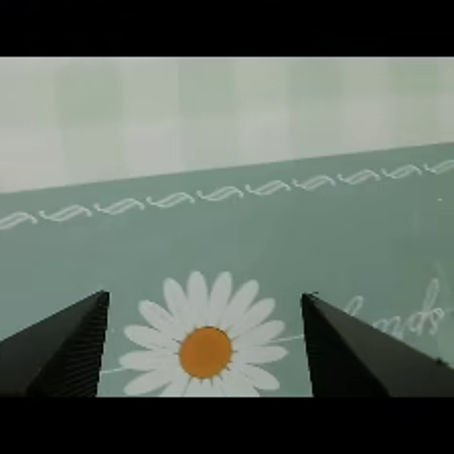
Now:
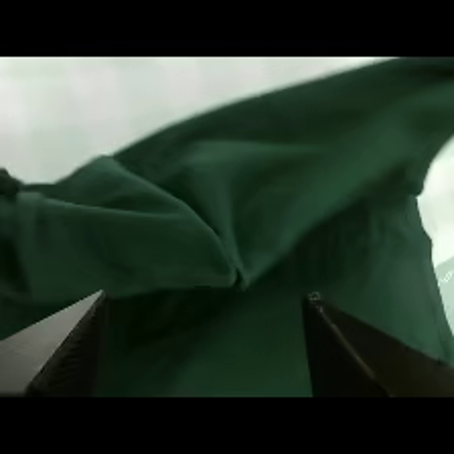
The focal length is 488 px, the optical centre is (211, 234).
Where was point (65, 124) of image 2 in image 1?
out of view
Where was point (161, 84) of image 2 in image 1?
out of view
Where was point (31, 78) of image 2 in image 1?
out of view
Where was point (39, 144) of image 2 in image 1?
out of view
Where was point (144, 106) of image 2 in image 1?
out of view
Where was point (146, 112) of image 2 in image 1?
out of view
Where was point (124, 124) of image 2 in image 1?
out of view
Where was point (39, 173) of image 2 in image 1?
out of view
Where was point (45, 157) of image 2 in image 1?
out of view
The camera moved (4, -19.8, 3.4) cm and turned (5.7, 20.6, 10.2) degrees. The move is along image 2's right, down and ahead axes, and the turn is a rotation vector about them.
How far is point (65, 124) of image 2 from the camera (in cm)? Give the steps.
In image 1: out of view, so can't triangulate
Depth ≈ 34.6 cm
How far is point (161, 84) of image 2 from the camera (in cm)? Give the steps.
In image 1: out of view, so can't triangulate
Depth ≈ 38.9 cm
